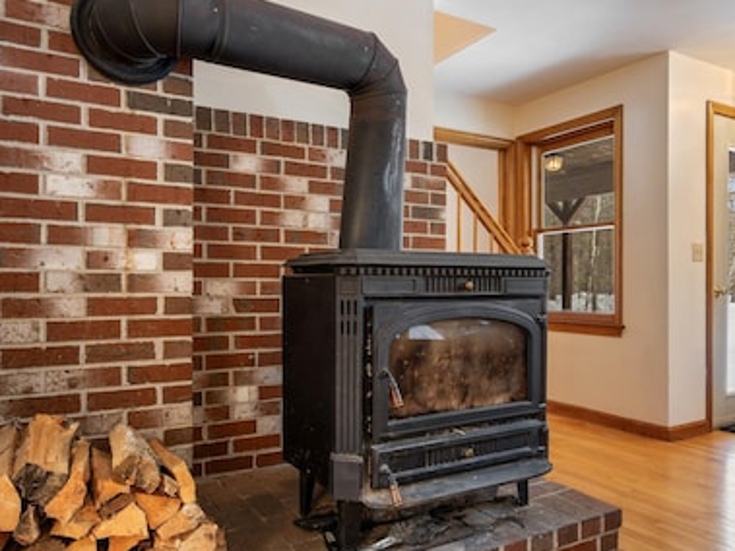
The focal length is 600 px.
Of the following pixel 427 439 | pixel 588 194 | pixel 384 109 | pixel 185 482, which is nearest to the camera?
pixel 185 482

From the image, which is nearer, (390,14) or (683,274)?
(390,14)

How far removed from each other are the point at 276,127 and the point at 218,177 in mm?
308

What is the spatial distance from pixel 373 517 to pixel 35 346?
1030 mm

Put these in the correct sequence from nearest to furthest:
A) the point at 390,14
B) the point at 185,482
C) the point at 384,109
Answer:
the point at 185,482 < the point at 384,109 < the point at 390,14

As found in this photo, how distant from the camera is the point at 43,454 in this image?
1228 millimetres

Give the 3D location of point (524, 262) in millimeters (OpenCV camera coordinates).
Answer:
(476, -37, 1802)

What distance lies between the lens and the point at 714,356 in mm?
3656

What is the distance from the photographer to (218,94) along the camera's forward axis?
219 cm

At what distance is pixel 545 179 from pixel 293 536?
11.4ft

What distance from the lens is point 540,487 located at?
2058mm

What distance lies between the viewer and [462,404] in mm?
1707

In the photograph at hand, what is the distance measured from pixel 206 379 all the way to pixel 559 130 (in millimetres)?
3113

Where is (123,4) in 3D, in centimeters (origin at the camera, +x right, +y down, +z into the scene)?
(-62, -69, 154)

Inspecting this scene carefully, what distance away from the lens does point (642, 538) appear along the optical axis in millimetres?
2049

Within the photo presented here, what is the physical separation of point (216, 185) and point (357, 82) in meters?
0.63

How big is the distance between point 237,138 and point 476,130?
253 centimetres

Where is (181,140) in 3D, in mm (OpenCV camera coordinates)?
(-540, -390, 1743)

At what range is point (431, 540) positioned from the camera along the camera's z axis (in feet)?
5.29

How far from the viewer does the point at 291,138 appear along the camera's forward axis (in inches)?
90.8

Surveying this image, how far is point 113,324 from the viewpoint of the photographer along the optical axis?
163cm

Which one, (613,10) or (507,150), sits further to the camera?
(507,150)
